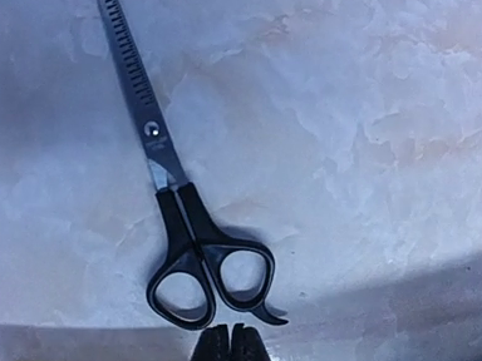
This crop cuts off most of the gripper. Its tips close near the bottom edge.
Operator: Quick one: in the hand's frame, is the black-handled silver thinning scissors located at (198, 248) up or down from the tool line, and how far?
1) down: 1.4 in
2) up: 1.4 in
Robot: 1
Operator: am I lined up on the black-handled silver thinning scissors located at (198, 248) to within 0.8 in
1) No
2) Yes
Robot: 1
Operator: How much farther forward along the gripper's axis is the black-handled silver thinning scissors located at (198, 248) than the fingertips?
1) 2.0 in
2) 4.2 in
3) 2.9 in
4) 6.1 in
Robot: 3
